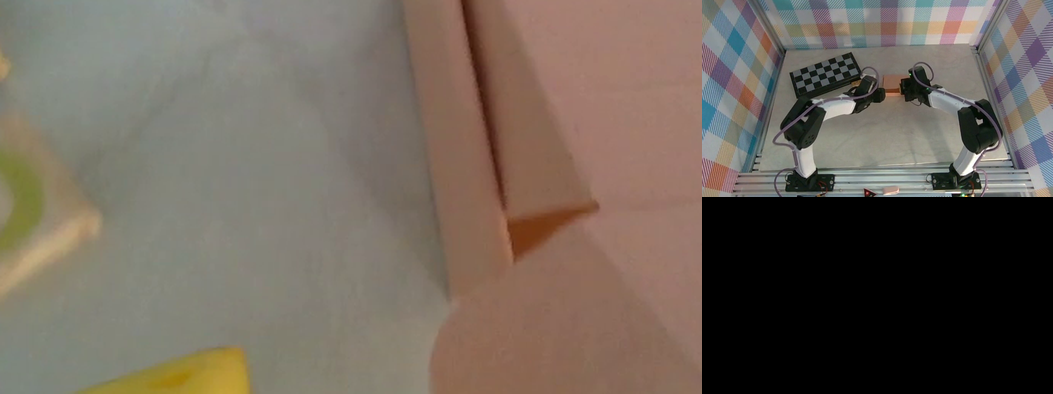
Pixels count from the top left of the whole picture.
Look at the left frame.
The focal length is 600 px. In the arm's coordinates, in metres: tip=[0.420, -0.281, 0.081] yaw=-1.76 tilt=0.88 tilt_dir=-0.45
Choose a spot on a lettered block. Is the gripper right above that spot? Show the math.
Lettered block: pixel (0, 221)
Spot straight below the gripper: (347, 387)
Error right in the picture: about -0.076 m
Error up in the picture: about 0.032 m
Picture right, in the arm's axes = (cos(yaw), sin(yaw)) = (cos(-1.76), sin(-1.76)) = (-0.188, -0.982)
Picture up, in the arm's axes = (-sin(yaw), cos(yaw)) = (0.982, -0.188)
Move = error right * picture right + error up * picture up = -0.076 * (-0.188, -0.982) + 0.032 * (0.982, -0.188) = (0.046, 0.069) m
Goal = tip + move = (0.420, -0.281) + (0.046, 0.069) = (0.466, -0.212) m
Length of the move = sqrt(0.046^2 + 0.069^2) = 0.083 m
Lined up (within 0.02 m)? 0.083 >= 0.02, so no
